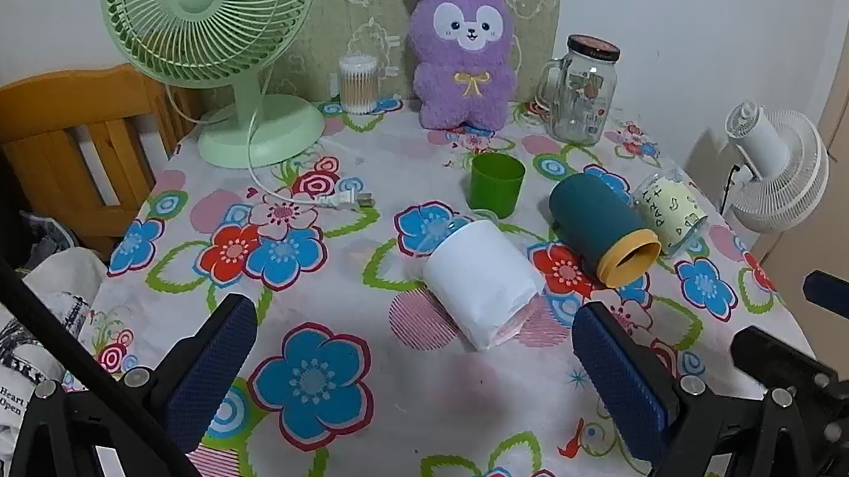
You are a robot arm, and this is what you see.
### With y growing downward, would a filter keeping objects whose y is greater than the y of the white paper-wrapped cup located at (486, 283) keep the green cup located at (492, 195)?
no

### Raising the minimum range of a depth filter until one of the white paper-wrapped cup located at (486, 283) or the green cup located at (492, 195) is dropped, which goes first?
the white paper-wrapped cup

